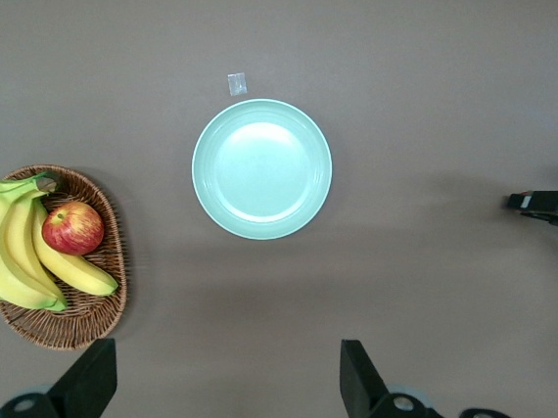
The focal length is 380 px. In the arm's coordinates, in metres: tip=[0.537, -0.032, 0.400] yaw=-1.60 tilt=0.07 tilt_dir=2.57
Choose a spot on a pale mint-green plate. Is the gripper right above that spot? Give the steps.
Pale mint-green plate: pixel (262, 156)
Going straight down, the gripper lands at: (257, 205)
Gap right in the picture ≈ 0.009 m
Gap up in the picture ≈ 0.072 m
Picture right, in the arm's axes = (cos(yaw), sin(yaw)) = (cos(-1.60), sin(-1.60)) = (-0.029, -1.000)
Picture up, in the arm's axes = (-sin(yaw), cos(yaw)) = (1.000, -0.029)
Move = gap right * picture right + gap up * picture up = 0.009 * (-0.029, -1.000) + 0.072 * (1.000, -0.029) = (0.072, -0.011) m
Goal = tip + move = (0.537, -0.032) + (0.072, -0.011) = (0.609, -0.043) m
Length of the move = sqrt(0.072^2 + (-0.011)^2) = 0.073 m
Lined up (within 0.02 m)? 0.073 >= 0.02, so no
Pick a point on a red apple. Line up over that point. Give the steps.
Red apple: pixel (72, 229)
Going straight down, the gripper lands at: (257, 205)
Gap right in the picture ≈ -0.250 m
Gap up in the picture ≈ -0.021 m
Picture right, in the arm's axes = (cos(yaw), sin(yaw)) = (cos(-1.60), sin(-1.60)) = (-0.029, -1.000)
Picture up, in the arm's axes = (-sin(yaw), cos(yaw)) = (1.000, -0.029)
Move = gap right * picture right + gap up * picture up = -0.250 * (-0.029, -1.000) + (-0.021) * (1.000, -0.029) = (-0.014, 0.251) m
Goal = tip + move = (0.537, -0.032) + (-0.014, 0.251) = (0.523, 0.219) m
Length of the move = sqrt((-0.014)^2 + 0.251^2) = 0.251 m
Lined up before the move (within 0.02 m)? 0.251 >= 0.02, so no
